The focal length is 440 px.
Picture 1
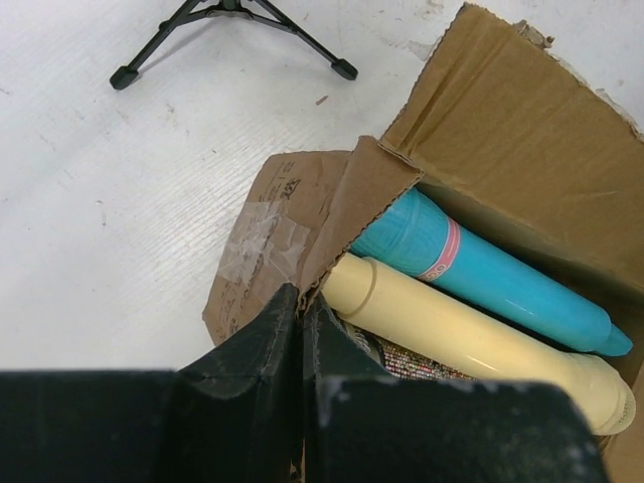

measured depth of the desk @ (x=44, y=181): 13.8 inches
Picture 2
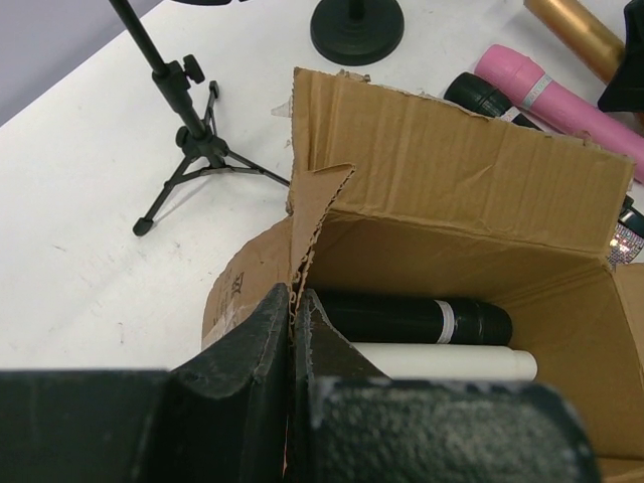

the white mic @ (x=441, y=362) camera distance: 11.4 inches
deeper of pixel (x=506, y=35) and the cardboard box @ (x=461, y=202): pixel (x=506, y=35)
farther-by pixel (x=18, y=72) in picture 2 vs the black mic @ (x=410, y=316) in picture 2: 7.9 inches
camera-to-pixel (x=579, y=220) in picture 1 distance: 8.4 inches
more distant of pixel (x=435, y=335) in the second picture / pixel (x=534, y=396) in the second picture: pixel (x=435, y=335) in the second picture
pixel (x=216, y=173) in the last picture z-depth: 18.6 inches
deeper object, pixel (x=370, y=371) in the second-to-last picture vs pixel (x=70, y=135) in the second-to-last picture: pixel (x=70, y=135) in the second-to-last picture
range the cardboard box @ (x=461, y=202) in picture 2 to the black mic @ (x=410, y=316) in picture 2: 4.3 inches
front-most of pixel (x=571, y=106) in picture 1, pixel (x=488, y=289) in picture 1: pixel (x=571, y=106) in picture 1
